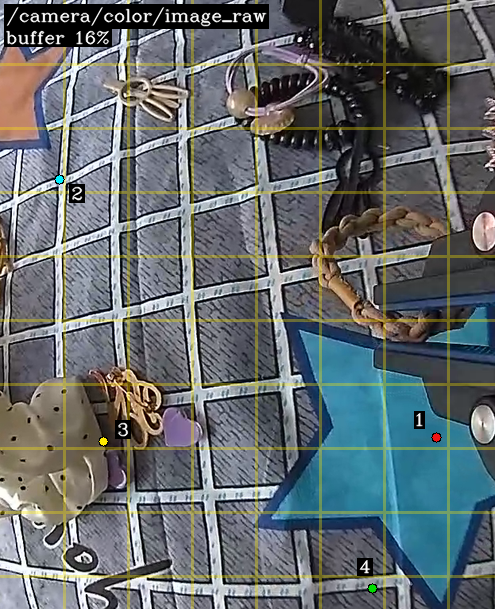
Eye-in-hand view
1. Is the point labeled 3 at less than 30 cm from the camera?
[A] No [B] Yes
[B] Yes
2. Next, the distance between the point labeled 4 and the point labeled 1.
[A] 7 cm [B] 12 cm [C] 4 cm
[A] 7 cm
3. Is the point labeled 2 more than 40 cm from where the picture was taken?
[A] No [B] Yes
[A] No
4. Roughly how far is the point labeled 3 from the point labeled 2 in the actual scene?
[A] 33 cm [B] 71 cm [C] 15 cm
[C] 15 cm
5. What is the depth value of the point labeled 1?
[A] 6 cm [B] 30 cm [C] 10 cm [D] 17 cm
[D] 17 cm
